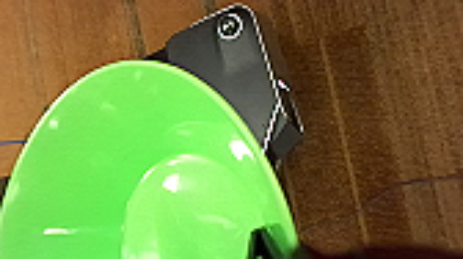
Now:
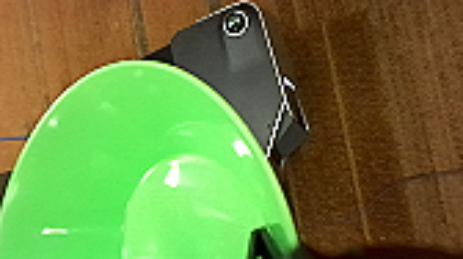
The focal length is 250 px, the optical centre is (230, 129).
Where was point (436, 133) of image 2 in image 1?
[434, 147]
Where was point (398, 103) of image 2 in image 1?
[396, 117]
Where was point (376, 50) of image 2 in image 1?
[374, 65]
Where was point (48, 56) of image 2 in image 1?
[46, 67]
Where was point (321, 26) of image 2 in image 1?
[318, 40]
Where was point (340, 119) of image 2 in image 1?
[339, 133]
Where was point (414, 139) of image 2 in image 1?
[412, 153]
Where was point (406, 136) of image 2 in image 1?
[404, 149]
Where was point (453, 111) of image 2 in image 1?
[450, 126]
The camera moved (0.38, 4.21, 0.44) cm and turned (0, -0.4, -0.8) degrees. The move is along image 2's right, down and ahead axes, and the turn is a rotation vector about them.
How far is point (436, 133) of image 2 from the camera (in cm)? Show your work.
Match in image 1: (434, 147)
Lens distortion: small
Corrected for the turn = (434, 147) rotated by (0, 0.4, 0.8) degrees = (437, 150)
Disparity in y = 150 - 133 = 17 px
Pixels from centre = 150 - 129 = 21 px
Depth = (focal length * move down - pixels from centre * move ahead) / disparity = (250 * 4.21 - 21 * 0.44) / 17 = (1052.5 - 9.24) / 17 = 1043.26 / 17 = 61.4 cm
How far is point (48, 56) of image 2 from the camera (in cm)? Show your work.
Match in image 1: (46, 67)
Lens distortion: small
Corrected for the turn = (46, 67) rotated by (0, 0.4, 0.8) degrees = (50, 65)
Disparity in y = 65 - 56 = 9 px, too small to triangulate
Depth ~ 115.8 cm
